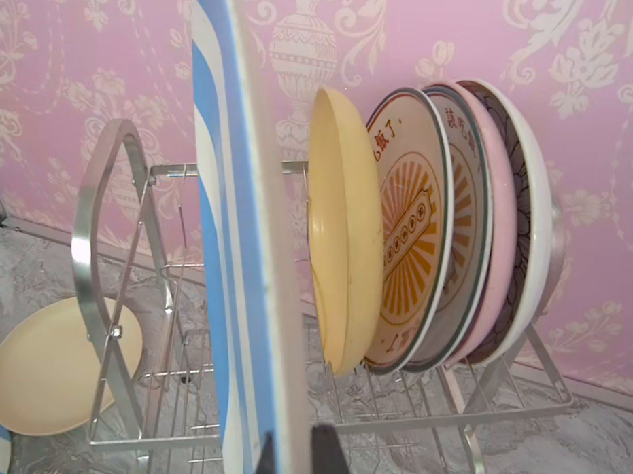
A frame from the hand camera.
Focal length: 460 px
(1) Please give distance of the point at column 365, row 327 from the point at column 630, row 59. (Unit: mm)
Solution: 366 millimeters
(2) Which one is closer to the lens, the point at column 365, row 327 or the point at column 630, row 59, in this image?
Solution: The point at column 365, row 327
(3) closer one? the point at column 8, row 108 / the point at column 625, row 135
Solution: The point at column 625, row 135
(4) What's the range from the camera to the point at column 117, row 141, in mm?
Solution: 338 millimeters
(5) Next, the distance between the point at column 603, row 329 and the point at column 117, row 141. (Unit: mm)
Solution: 644 millimeters
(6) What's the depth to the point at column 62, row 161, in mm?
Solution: 737 millimeters
